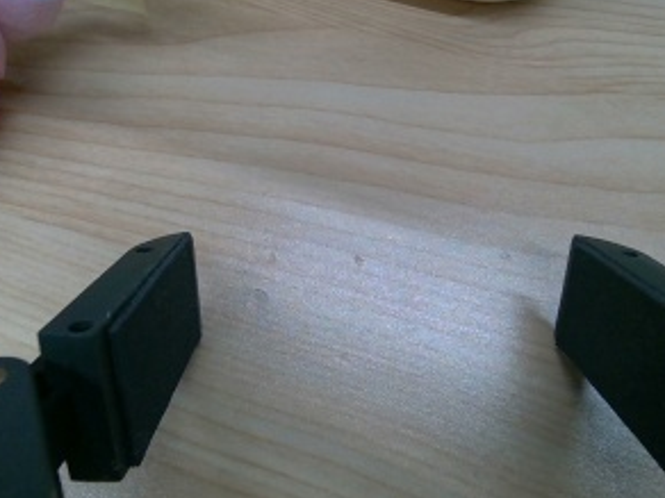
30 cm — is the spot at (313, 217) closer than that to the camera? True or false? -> True
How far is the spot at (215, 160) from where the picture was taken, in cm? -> About 12 cm.
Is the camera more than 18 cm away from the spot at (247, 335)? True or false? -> False
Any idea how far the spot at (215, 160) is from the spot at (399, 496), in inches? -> Roughly 3 in.
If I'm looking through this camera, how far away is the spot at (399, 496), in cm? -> That's 9 cm.
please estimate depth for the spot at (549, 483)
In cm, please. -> 9 cm, roughly.
